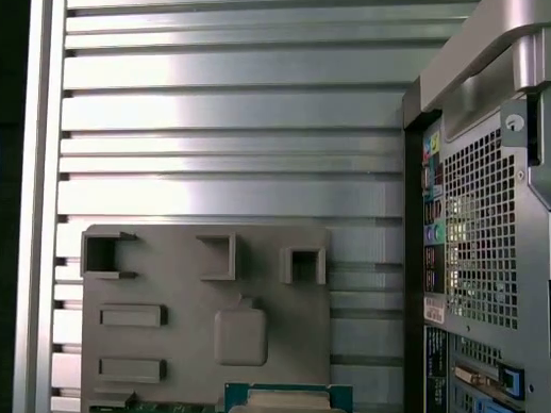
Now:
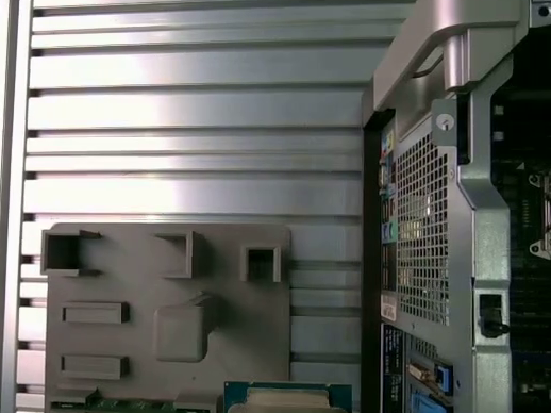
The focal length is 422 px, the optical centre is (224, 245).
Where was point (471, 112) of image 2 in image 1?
[541, 113]
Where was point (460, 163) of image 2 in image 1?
[530, 164]
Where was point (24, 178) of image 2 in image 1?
[58, 179]
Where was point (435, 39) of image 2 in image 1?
[504, 39]
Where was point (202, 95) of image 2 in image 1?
[236, 96]
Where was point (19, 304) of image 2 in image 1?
[54, 307]
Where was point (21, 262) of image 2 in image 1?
[55, 264]
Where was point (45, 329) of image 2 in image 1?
[80, 332]
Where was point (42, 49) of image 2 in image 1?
[75, 49]
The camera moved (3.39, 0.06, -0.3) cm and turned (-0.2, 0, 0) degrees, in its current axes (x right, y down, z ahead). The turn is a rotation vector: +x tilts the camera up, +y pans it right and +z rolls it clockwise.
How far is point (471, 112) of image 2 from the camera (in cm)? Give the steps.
Match in image 1: (541, 113)
Lens distortion: too large to triangulate
Depth by eye ~ 21.1 cm
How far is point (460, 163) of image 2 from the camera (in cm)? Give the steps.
Match in image 1: (530, 164)
Lens distortion: small
Without the rotation = (530, 164) rotated by (0.2, 0, 0) degrees = (530, 162)
Parallax in x = 530 - 460 = 70 px
Pixels from centre = 530 - 224 = 306 px
Depth = (focal length * move right - pixels from centre * move ahead) / parallax = (422 * 3.39 - 306 * (-0.3)) / 70 = (1430.58 - (-91.8)) / 70 = 1522.38 / 70 = 21.7 cm
